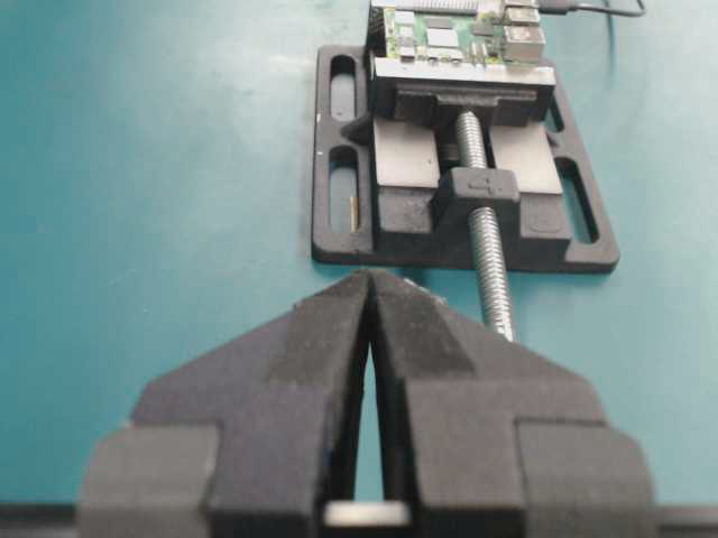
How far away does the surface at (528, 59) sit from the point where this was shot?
40.9cm
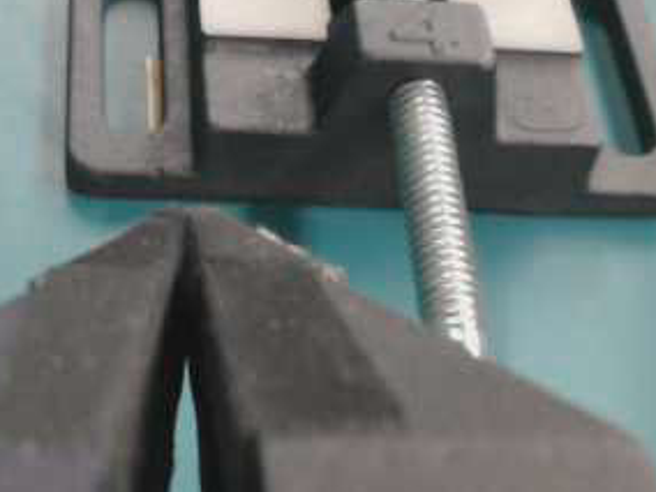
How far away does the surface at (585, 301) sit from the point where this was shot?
37.6cm
